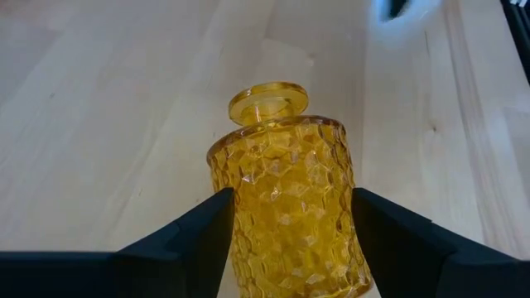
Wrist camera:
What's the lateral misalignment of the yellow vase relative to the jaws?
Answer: Centering the tool tip on the yellow vase calls for a sideways translation of 0.5 cm left.
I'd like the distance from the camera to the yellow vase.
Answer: Looking through the camera, the yellow vase is about 10.6 cm away.
